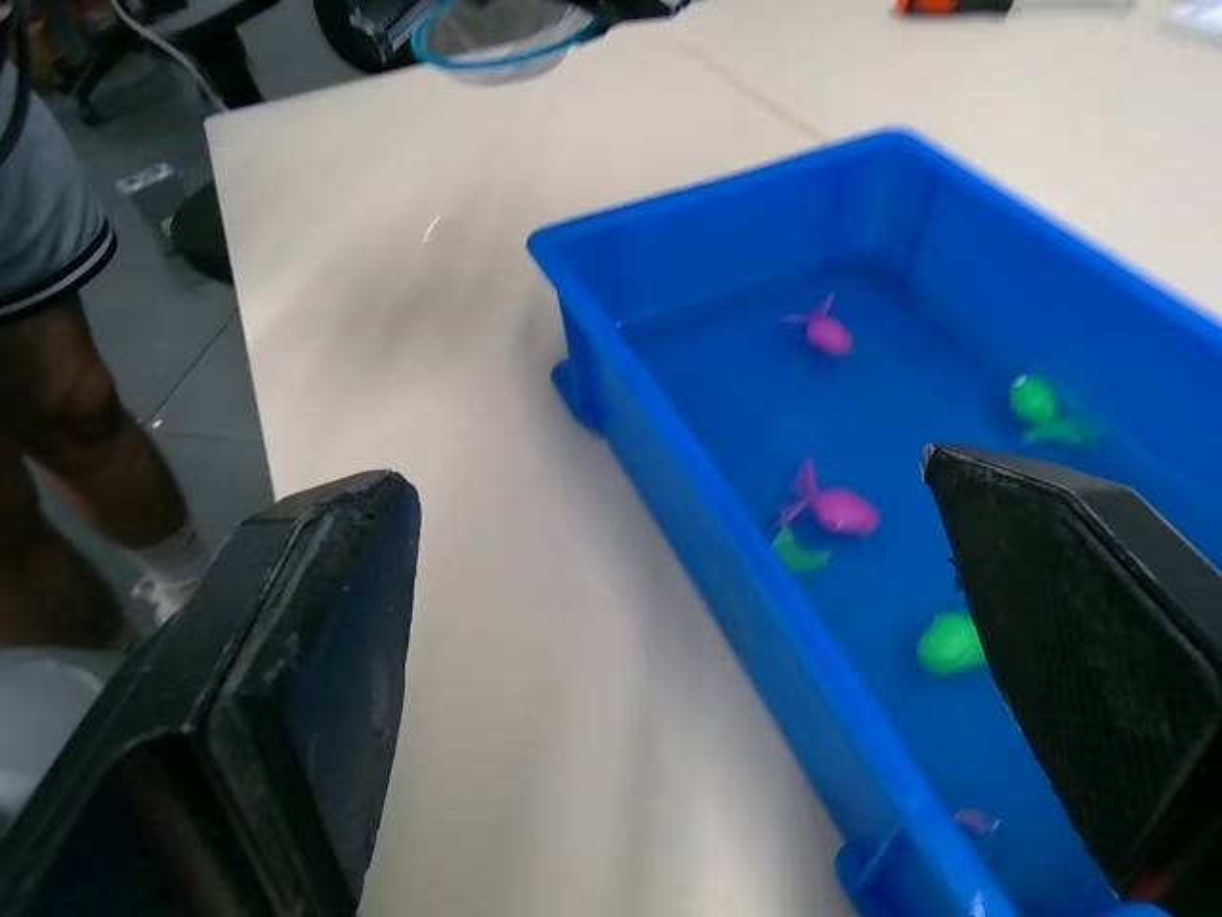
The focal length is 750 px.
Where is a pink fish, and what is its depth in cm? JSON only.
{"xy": [837, 507], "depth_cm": 28.1}
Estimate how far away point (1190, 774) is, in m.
0.057
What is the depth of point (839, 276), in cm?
37.9
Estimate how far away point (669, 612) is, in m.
0.276
